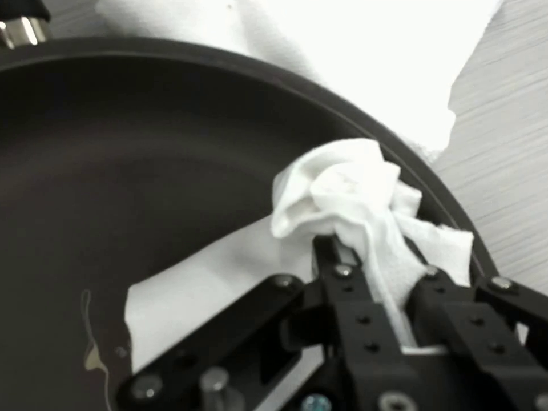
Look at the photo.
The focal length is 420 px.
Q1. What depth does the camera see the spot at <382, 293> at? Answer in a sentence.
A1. The depth of the spot at <382, 293> is 5.2 in.

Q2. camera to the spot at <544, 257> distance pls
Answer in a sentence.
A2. The distance from the camera to the spot at <544, 257> is 8.8 in.

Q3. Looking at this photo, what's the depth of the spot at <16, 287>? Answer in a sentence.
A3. From the viewpoint of this photo, the spot at <16, 287> is 7.9 in away.

